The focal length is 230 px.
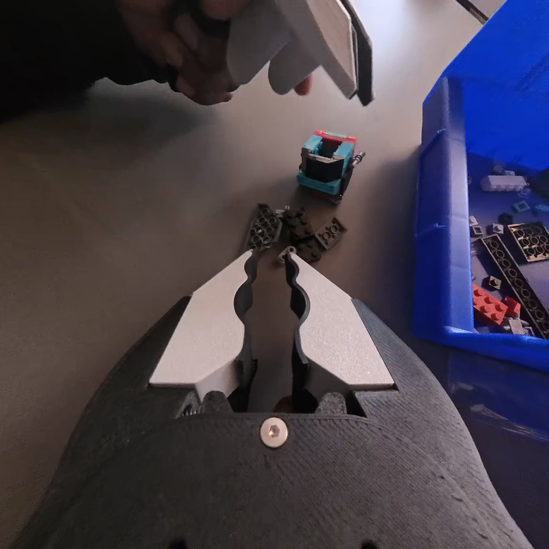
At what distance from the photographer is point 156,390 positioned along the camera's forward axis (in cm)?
6.2

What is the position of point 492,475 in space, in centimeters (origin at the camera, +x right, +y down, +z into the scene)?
(13.0, 12.0, 13.7)

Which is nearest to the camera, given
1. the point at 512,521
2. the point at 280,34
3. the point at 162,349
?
the point at 512,521

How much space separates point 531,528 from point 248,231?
9.66 inches

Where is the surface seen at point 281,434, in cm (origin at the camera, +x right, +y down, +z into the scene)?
(0.2, 3.6, 5.2)

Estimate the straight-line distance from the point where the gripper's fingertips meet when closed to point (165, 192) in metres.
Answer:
0.103

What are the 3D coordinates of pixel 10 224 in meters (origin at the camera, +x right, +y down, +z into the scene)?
(-0.189, -0.036, 0.165)

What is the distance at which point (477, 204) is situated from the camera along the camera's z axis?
19.8 centimetres

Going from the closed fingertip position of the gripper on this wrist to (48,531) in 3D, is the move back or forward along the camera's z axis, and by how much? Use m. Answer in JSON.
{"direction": "back", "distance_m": 0.113}

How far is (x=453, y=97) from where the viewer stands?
0.546 feet

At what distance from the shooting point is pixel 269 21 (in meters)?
0.111

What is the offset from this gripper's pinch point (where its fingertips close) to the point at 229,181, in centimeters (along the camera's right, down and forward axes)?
(-3.6, -6.1, 3.7)

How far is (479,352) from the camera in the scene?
0.138 metres

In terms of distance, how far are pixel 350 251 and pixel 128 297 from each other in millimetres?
163

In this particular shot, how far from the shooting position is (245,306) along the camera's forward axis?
0.106m

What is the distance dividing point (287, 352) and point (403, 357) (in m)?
0.089

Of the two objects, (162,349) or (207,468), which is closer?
(207,468)

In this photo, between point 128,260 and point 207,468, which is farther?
point 128,260

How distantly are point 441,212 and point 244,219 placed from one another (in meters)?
0.130

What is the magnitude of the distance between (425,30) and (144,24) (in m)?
0.319

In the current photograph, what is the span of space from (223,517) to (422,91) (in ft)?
1.150

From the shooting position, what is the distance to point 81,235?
16.6 centimetres

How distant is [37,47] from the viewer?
0.544ft

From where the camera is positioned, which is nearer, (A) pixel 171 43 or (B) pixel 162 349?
(B) pixel 162 349

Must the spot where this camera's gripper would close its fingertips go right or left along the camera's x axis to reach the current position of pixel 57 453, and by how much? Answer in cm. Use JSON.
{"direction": "left", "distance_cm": 11.8}

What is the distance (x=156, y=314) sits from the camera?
153mm

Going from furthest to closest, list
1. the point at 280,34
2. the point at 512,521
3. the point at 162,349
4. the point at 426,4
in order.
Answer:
the point at 426,4
the point at 280,34
the point at 162,349
the point at 512,521
